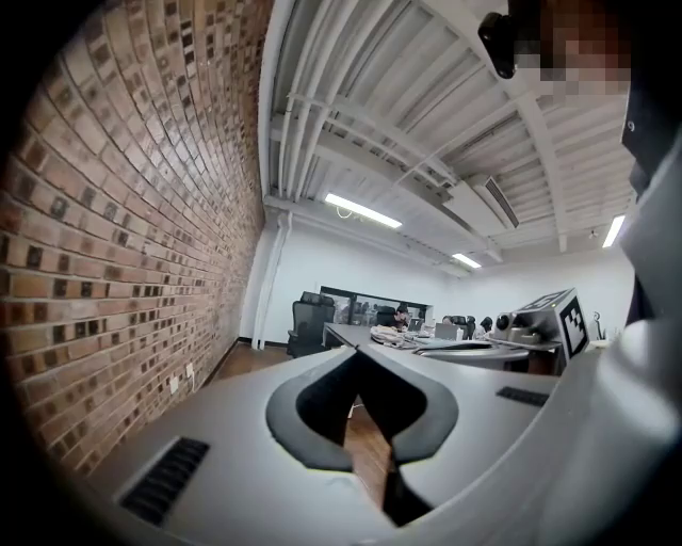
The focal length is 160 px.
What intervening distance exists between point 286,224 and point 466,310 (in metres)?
5.12

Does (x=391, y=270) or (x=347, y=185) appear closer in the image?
(x=347, y=185)

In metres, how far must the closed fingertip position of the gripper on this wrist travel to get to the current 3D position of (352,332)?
1.97

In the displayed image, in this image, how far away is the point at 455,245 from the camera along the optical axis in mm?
3635

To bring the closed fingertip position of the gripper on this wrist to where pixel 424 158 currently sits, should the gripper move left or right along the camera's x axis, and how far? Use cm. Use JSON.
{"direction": "right", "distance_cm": 74.2}

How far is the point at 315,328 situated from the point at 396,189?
7.257ft

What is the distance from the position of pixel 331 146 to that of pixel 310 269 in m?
2.04

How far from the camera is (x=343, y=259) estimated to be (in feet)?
10.70

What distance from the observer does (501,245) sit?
11.053 feet

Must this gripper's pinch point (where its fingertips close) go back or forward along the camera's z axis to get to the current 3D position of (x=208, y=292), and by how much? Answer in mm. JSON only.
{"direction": "forward", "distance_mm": 941}

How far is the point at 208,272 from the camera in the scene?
39.58 inches

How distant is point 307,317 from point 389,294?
6.974 ft

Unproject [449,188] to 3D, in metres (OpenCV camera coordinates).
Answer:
(1.231, -1.026, 1.789)

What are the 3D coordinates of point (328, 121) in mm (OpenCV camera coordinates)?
(-226, -1316, 1143)

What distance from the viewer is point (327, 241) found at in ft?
10.39

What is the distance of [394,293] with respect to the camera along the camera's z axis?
367.6 centimetres

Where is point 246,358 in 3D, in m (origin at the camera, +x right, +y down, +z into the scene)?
(-1.442, 1.235, 1.763)

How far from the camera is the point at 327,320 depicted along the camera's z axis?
2251 millimetres

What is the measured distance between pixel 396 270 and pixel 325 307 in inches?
85.53

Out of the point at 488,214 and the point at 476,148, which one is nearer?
the point at 476,148

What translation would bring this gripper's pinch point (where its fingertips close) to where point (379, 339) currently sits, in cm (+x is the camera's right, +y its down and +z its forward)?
(26.0, 69.3, 145.6)

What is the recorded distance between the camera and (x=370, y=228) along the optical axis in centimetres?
321.7

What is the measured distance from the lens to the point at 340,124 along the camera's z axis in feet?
3.85

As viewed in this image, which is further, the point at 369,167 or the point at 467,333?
the point at 467,333

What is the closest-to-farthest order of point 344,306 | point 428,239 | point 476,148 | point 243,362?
point 476,148 < point 243,362 < point 344,306 < point 428,239

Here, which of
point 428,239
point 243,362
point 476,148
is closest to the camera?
point 476,148

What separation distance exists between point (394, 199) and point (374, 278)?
1.70m
